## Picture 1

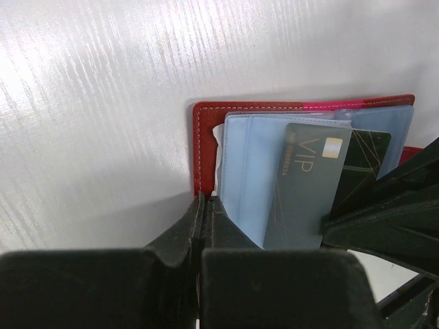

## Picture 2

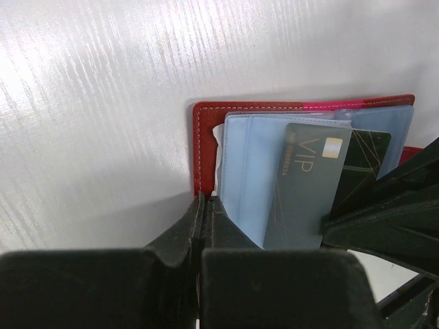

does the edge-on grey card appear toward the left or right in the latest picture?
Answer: Right.
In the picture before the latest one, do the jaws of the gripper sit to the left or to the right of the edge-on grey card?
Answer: Left.
